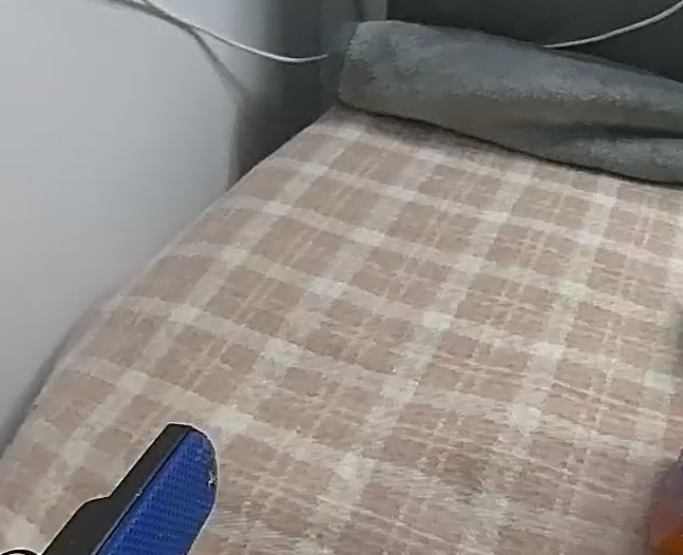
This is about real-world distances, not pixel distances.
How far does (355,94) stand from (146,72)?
122mm

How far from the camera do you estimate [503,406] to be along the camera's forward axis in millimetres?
229

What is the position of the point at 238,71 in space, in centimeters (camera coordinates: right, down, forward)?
(-6.7, -12.3, 38.0)

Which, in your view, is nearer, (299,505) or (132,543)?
(132,543)

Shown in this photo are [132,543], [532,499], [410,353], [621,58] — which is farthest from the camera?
[621,58]

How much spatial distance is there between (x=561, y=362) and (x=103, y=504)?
0.194m

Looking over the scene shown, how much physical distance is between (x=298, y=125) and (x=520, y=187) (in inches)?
7.89

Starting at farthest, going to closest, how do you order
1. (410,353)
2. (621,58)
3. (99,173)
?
(621,58) → (99,173) → (410,353)

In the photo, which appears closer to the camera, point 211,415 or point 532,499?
point 532,499

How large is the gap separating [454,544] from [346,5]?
0.349 metres

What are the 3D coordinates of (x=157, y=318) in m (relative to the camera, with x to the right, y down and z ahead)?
(-0.078, 0.017, 0.268)

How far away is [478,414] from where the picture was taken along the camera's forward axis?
0.227 metres

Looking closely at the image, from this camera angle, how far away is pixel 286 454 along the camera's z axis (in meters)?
0.219

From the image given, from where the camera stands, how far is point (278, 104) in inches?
16.98

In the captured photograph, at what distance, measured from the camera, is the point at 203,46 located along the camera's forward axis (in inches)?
13.40

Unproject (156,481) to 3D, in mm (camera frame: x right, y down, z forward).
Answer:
(-30, 32, 97)

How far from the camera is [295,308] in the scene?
0.269m

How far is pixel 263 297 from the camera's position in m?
0.275

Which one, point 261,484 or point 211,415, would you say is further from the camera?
point 211,415

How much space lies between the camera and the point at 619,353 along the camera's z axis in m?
0.243

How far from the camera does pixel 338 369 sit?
24.5 cm

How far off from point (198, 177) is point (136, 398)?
17.6 centimetres

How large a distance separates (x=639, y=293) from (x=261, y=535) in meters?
0.189
